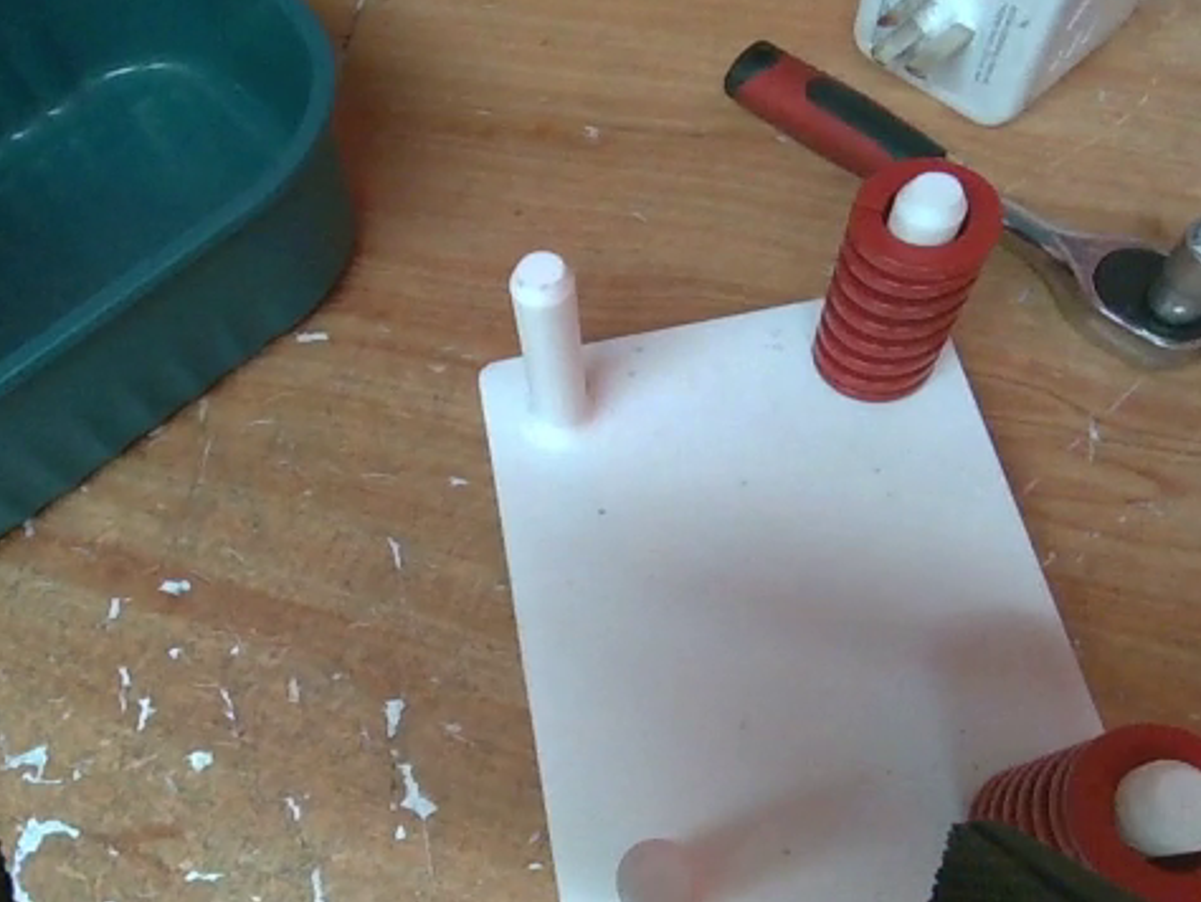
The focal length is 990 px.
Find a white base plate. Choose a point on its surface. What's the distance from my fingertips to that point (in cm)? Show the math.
Where the fingertips would meet: pixel (472, 871), depth ≈ 9.6 cm
White base plate: pixel (776, 642), depth ≈ 22.5 cm
Forward = object depth − fingertip depth = 22.5 − 9.6 = 12.9 cm
Right of the fingertips ≈ 7.1 cm
Down from the fingertips ≈ -0.8 cm
Total distance = √(forward² + right² + down²) = √(12.9² + 7.1² + (-0.8)²) = 14.7 cm
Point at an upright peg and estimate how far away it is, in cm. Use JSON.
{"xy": [540, 338], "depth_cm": 21.3}
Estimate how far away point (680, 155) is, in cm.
30.2
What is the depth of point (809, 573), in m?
0.230
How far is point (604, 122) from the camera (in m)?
0.312
